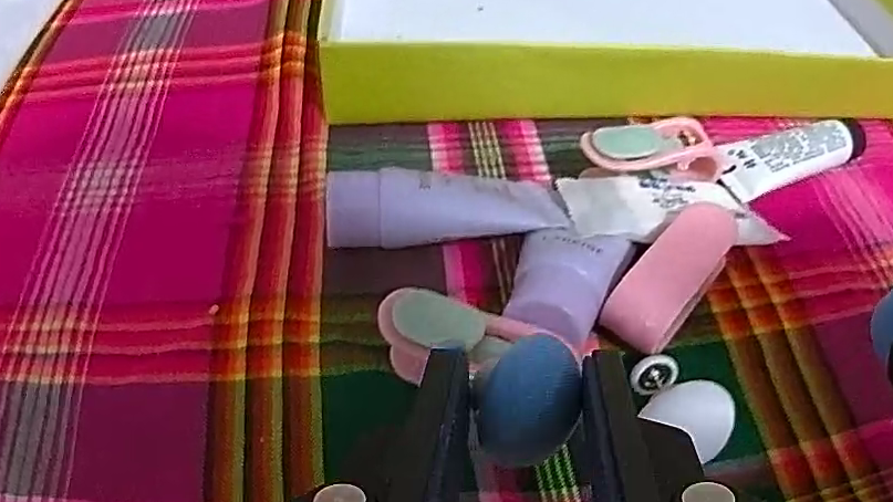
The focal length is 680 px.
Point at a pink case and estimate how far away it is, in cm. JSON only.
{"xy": [670, 278], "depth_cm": 17.9}
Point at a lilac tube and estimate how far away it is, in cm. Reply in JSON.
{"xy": [425, 209], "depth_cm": 19.4}
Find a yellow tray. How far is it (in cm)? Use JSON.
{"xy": [637, 86], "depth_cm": 25.4}
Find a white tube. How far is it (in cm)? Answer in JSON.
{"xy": [791, 150], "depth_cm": 23.8}
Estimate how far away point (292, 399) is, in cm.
16.5
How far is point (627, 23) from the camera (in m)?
0.314
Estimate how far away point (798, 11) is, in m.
0.354
